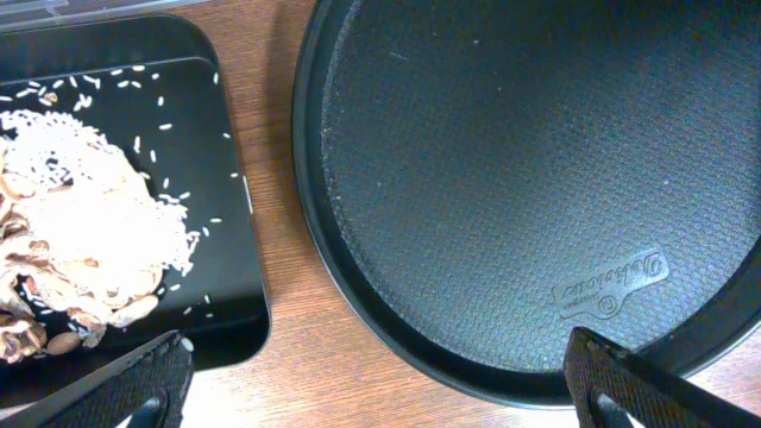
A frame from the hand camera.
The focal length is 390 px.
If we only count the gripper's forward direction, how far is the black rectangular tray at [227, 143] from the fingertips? 16.1 centimetres.
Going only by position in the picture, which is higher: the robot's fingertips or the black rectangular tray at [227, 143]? The black rectangular tray at [227, 143].
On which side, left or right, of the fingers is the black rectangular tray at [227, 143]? Left.
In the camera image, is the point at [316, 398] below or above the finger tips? Below.
